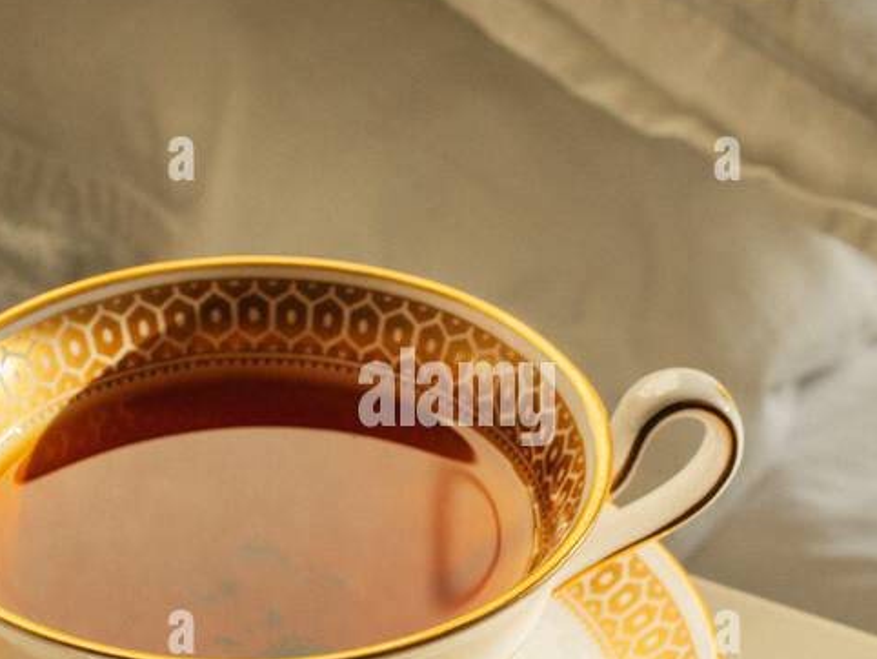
Question: What's the camera's distance to the cup handle at x=679, y=486?
[A] 30 inches
[B] 18 inches
Answer: B

